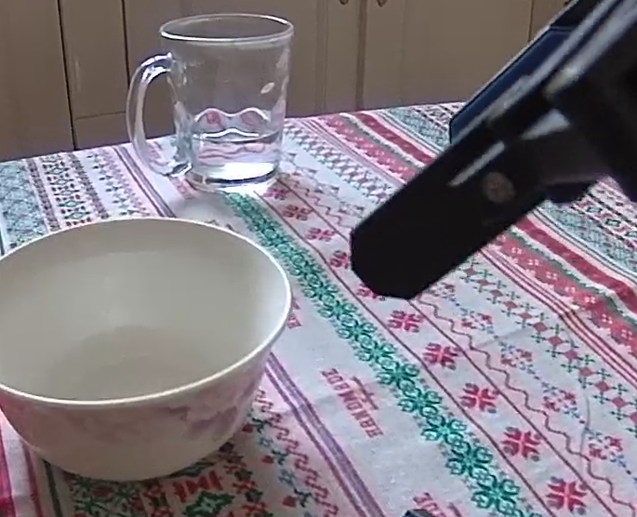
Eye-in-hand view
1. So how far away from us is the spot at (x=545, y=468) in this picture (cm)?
23.6
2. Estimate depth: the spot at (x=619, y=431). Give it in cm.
25.5
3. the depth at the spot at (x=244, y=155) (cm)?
41.1
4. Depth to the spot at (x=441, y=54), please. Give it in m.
1.170
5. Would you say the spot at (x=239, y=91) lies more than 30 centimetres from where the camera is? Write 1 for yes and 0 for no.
1
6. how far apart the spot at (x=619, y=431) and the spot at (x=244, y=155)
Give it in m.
0.261
